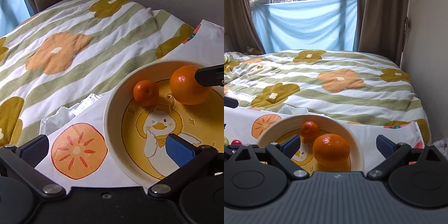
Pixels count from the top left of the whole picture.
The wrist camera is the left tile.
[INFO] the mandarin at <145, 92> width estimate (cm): 3.7
